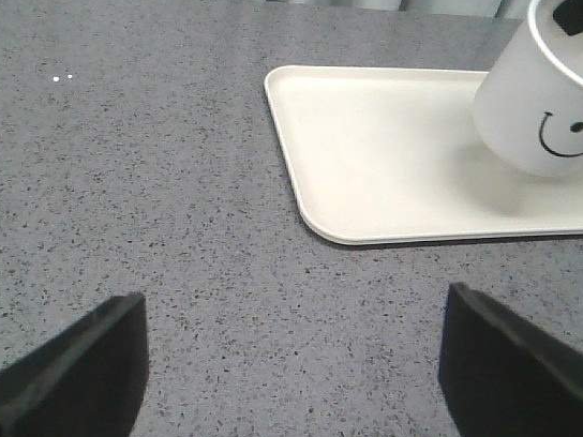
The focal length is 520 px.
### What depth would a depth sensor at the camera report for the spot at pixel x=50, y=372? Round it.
Estimated at 0.08 metres.

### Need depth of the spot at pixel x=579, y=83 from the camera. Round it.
Roughly 0.28 metres.

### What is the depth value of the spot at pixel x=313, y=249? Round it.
Around 0.36 metres.

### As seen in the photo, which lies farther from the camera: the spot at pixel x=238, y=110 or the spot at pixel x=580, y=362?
The spot at pixel x=238, y=110 is deeper.

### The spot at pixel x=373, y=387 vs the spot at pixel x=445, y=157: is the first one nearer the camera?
Yes

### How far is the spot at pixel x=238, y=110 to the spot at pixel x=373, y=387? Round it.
Roughly 0.26 metres in a straight line.

